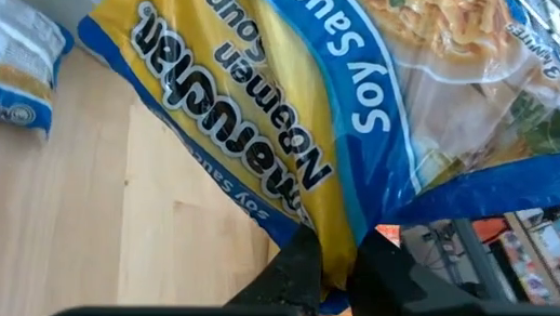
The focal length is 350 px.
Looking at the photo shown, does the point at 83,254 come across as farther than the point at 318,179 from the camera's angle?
Yes

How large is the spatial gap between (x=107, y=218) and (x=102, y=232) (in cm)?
1.3

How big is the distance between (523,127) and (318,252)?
68 millimetres

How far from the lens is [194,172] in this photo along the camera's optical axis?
1.211 ft

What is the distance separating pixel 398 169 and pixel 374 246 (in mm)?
20

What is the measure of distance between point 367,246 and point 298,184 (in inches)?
0.91

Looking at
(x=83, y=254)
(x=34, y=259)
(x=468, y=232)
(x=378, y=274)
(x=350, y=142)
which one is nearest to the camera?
(x=378, y=274)

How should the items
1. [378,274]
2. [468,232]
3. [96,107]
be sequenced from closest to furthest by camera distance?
[378,274] → [96,107] → [468,232]

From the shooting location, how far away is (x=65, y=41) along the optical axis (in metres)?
0.312

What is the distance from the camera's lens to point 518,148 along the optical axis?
95 mm

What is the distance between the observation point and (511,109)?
0.095 meters

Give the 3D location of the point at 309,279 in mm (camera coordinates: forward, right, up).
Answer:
(66, 6, -23)

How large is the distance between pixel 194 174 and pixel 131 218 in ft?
0.293

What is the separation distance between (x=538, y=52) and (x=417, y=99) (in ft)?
0.136

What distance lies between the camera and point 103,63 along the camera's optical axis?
358 mm

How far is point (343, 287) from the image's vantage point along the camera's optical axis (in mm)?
87

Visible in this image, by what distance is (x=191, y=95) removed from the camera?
102mm

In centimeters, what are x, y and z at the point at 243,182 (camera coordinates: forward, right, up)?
(10.0, -1.0, -0.7)

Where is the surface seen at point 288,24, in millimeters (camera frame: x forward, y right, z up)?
(99, 2, 37)

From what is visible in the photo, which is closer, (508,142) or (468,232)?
(508,142)

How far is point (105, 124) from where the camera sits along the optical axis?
32.2cm

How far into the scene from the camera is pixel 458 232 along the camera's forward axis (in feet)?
8.469

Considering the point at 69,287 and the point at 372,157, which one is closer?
the point at 372,157
